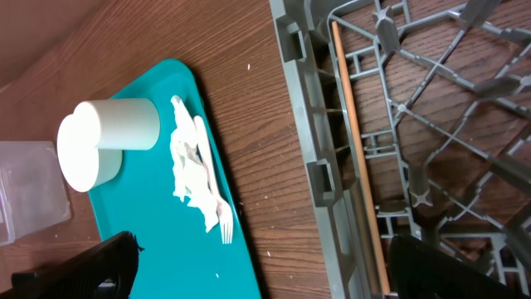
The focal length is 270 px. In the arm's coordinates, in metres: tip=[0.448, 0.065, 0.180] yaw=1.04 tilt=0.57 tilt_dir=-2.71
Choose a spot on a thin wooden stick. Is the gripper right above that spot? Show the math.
Thin wooden stick: at (359, 156)
Going straight down, the gripper lands at: (333, 184)
Gap right in the image ≈ 0.007 m
Gap up in the image ≈ 0.012 m
Image right, in the arm's axes = (cos(yaw), sin(yaw)) = (cos(1.04), sin(1.04)) = (0.506, 0.862)
Image up, in the arm's axes = (-sin(yaw), cos(yaw)) = (-0.862, 0.506)
Move = gap right × image right + gap up × image up = 0.007 × (0.506, 0.862) + 0.012 × (-0.862, 0.506) = (-0.007, 0.012) m
Goal = tip + move = (0.448, 0.065) + (-0.007, 0.012) = (0.441, 0.077) m
Length of the move = √((-0.007)² + 0.012²) = 0.014 m
Lined up (within 0.02 m)? 0.014 < 0.02, so yes
